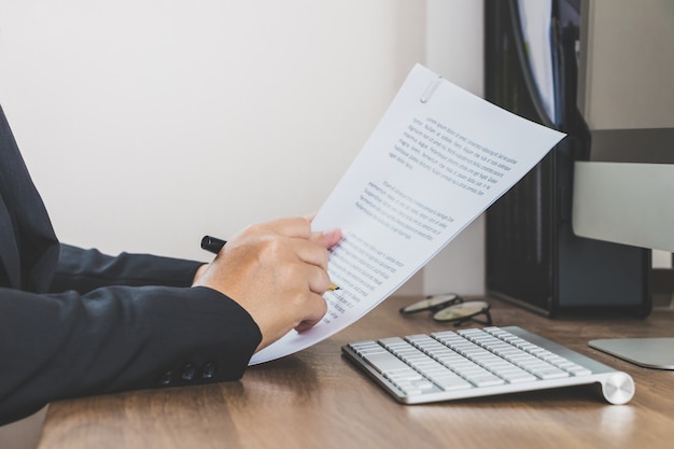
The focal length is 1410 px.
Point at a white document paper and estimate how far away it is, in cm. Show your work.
Pixel: (413, 194)
Edge pixels: (252, 364), (491, 106)
Apparent span = sqrt((491 - 252)^2 + (364 - 106)^2) = 352 px
True span ≈ 28.1 cm
Distance = focal length * true span / apparent span = 1410 * 28.1 / 352 = 112.6 cm
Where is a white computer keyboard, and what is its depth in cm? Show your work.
Pixel: (480, 365)
Edge pixels: (342, 350), (631, 378)
Apparent span = sqrt((631 - 342)^2 + (378 - 350)^2) = 290 px
True span ≈ 21.6 cm
Distance = focal length * true span / apparent span = 1410 * 21.6 / 290 = 105.0 cm
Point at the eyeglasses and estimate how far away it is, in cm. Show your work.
Pixel: (451, 309)
Edge pixels: (403, 307), (490, 314)
Apparent span = sqrt((490 - 403)^2 + (314 - 307)^2) = 87 px
True span ≈ 8.7 cm
Distance = focal length * true span / apparent span = 1410 * 8.7 / 87 = 141.0 cm
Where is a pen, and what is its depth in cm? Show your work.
Pixel: (220, 242)
Edge pixels: (201, 240), (338, 289)
Apparent span = sqrt((338 - 201)^2 + (289 - 240)^2) = 145 px
True span ≈ 12.1 cm
Distance = focal length * true span / apparent span = 1410 * 12.1 / 145 = 117.7 cm
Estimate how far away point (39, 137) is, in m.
1.53
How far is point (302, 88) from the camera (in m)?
1.59
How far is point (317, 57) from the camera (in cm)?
158.9
